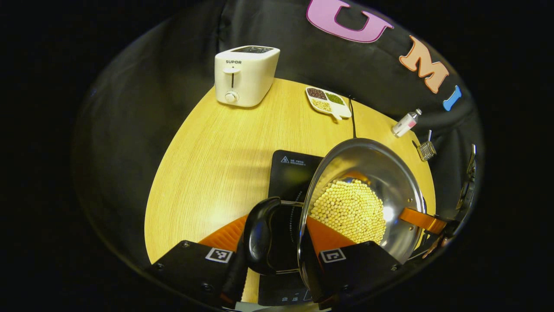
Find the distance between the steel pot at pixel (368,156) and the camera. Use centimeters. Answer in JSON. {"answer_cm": 17.8}
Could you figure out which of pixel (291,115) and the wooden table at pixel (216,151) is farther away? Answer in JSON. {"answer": "pixel (291,115)"}
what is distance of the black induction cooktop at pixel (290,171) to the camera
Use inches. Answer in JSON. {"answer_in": 8.5}
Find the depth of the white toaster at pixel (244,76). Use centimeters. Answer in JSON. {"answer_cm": 23.6}
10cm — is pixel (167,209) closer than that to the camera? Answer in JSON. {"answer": false}
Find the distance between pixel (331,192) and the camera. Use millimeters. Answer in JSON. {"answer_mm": 194}
